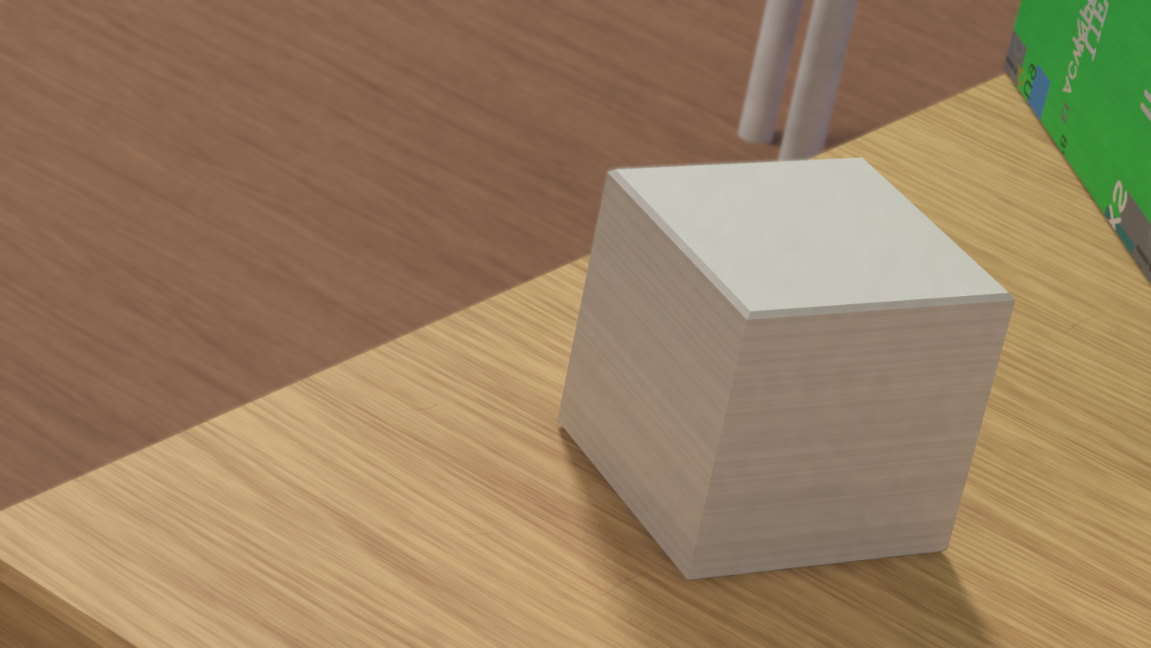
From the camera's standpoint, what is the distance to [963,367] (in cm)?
53.8

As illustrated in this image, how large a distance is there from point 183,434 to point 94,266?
168.9 cm

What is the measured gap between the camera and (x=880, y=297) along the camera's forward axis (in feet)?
1.725

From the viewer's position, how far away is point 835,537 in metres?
0.546

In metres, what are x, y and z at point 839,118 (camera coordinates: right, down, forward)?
(0.219, -0.170, 2.667)

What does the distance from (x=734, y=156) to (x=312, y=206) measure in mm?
384

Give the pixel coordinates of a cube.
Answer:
(780,364)

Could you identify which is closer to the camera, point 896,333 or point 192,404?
point 896,333

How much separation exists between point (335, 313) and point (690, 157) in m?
0.436

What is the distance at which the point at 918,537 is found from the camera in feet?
1.818

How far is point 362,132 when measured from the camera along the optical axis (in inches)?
97.66

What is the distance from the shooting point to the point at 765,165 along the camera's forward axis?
563mm

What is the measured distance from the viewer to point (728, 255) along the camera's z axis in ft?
1.737

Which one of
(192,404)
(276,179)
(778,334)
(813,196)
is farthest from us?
(276,179)

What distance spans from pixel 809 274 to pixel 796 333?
0.014m

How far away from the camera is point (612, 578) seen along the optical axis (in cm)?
53.4

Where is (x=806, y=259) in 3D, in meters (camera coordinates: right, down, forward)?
(0.038, -0.011, 0.533)

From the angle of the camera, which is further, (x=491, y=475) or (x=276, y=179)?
(x=276, y=179)
